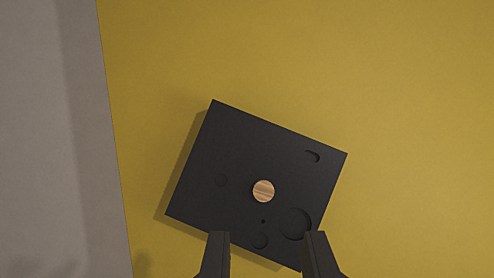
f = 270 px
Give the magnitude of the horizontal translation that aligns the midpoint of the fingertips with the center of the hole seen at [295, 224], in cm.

7 centimetres

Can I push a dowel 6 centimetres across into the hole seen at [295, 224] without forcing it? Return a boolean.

false

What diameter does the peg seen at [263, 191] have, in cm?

3 centimetres

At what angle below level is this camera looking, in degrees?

87 deg

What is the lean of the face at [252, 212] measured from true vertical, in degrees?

90 deg

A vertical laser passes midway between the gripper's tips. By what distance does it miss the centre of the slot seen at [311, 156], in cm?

8 centimetres

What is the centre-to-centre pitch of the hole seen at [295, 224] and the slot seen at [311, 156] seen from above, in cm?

9 centimetres

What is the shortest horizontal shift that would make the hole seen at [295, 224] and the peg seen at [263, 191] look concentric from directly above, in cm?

6 centimetres

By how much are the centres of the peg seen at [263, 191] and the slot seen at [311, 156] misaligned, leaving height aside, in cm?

8 centimetres

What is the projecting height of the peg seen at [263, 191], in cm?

1 centimetre

